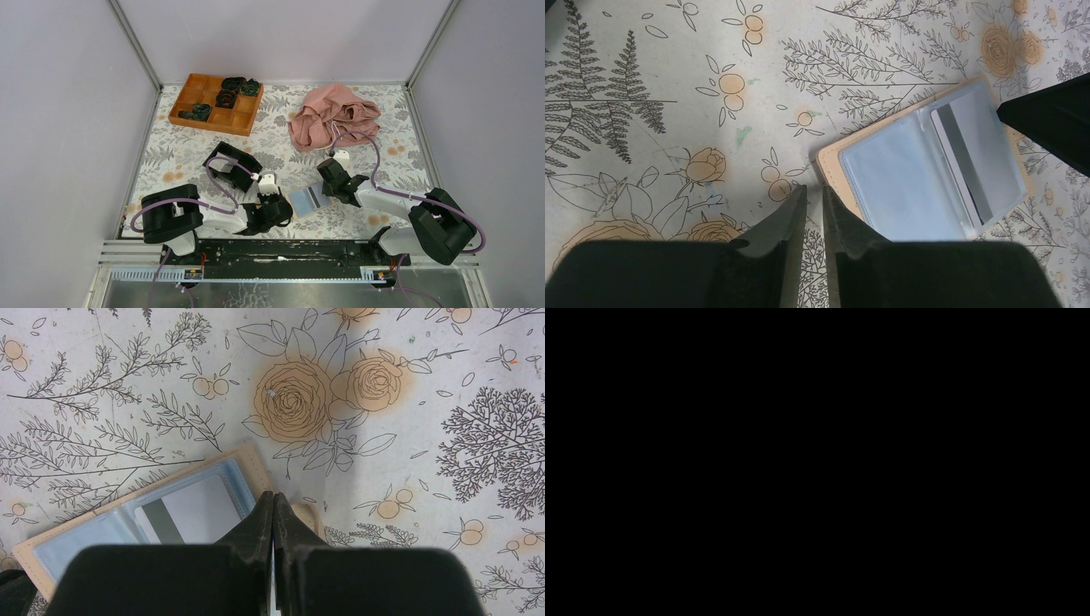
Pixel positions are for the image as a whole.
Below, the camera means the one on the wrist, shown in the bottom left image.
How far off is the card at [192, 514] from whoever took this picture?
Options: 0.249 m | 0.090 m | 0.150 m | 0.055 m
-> 0.150 m
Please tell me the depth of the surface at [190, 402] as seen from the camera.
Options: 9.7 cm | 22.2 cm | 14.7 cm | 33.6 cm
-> 14.7 cm
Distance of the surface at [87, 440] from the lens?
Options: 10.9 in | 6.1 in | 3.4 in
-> 6.1 in
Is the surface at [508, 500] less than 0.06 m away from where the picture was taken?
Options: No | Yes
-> No
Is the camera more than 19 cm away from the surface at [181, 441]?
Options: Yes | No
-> No
